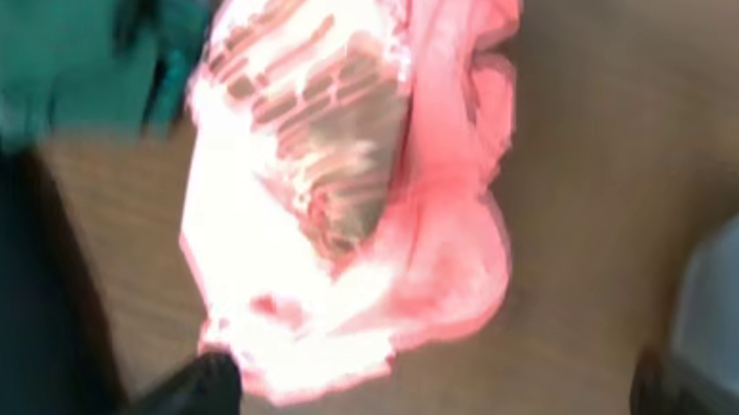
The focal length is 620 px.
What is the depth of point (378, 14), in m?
0.261
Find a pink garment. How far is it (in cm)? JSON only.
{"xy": [347, 250], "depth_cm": 23.0}
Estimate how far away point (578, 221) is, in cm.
29.2
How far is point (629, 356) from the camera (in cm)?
27.3
